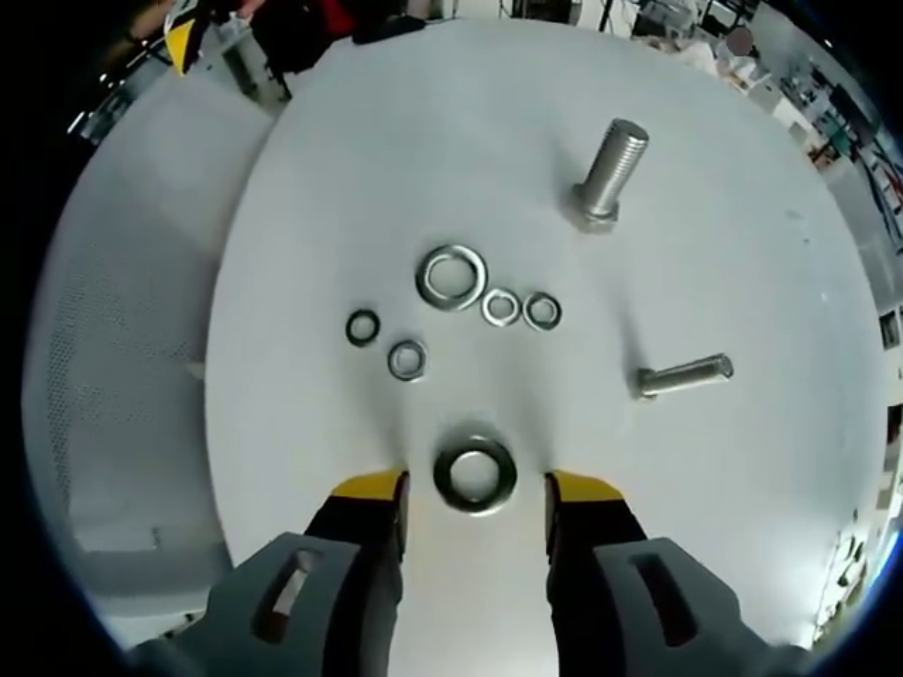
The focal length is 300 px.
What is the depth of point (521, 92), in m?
0.19
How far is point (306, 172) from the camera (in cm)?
17.0
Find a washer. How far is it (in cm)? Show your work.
Position in the image: (449, 253)
Endpoints: (420, 262), (482, 293)
Size in pixels = √((482 − 420)² + (293 − 262)²) = 69 px
Physical size ≈ 3.5 cm
Distance = focal length × physical size / size in pixels = 300 × 3.5 / 69 = 15.2 cm
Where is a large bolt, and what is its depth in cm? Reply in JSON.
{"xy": [625, 141], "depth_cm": 8.8}
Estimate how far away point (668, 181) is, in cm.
16.0
